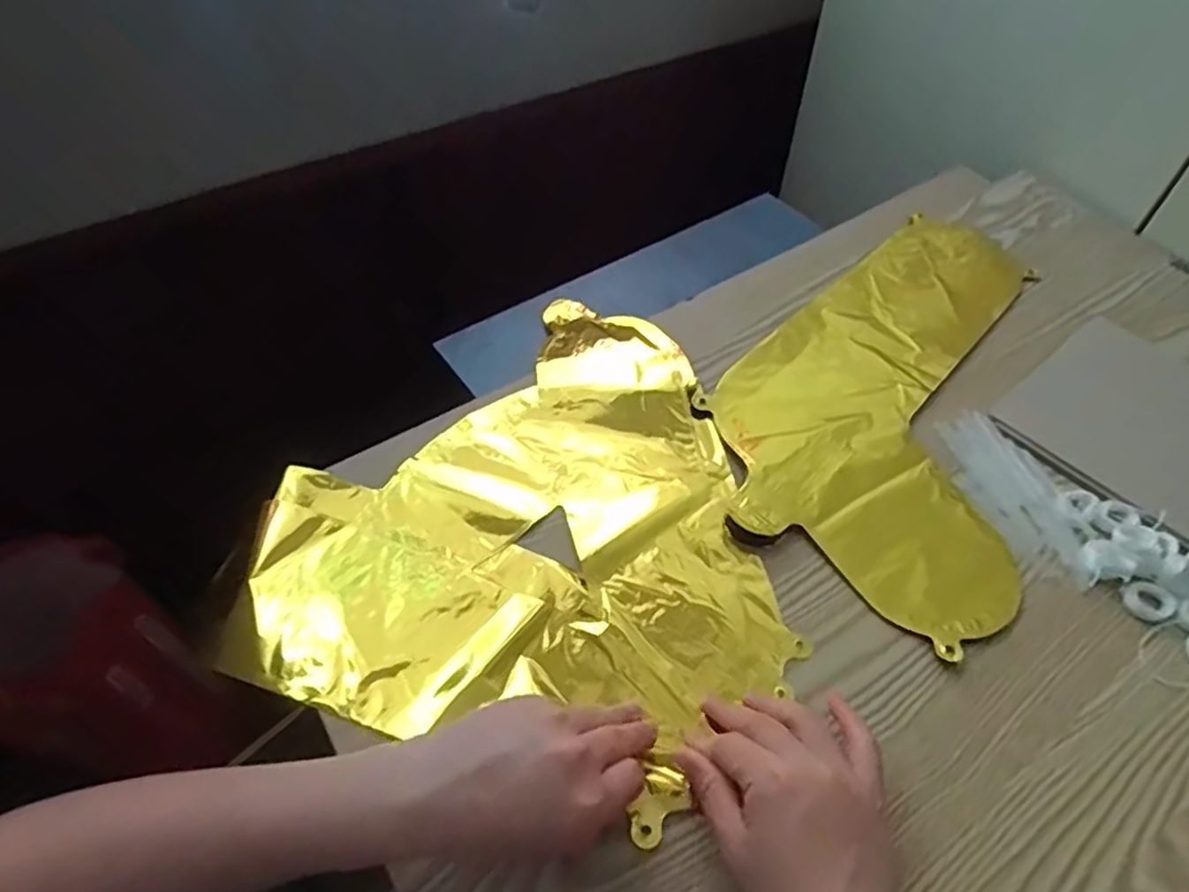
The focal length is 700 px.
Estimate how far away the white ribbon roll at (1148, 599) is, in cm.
43.3
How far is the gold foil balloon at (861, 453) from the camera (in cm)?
54.6
